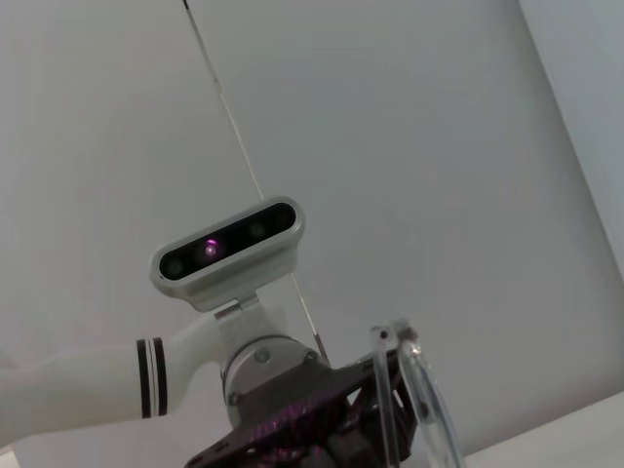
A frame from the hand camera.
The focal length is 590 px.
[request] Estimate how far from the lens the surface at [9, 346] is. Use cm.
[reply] I'd say 71.6 cm.
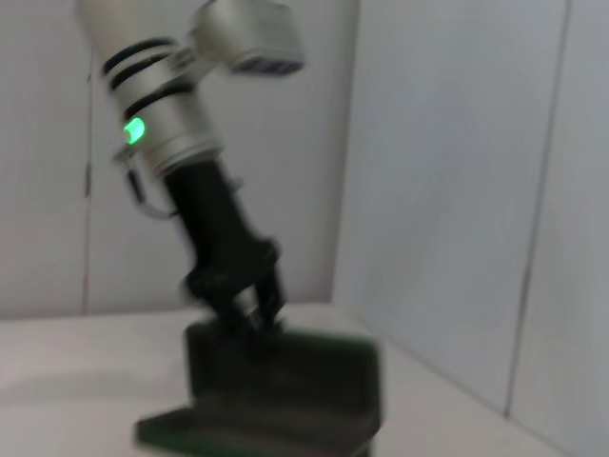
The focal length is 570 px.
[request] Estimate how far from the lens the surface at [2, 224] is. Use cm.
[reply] I'd say 76.7 cm.
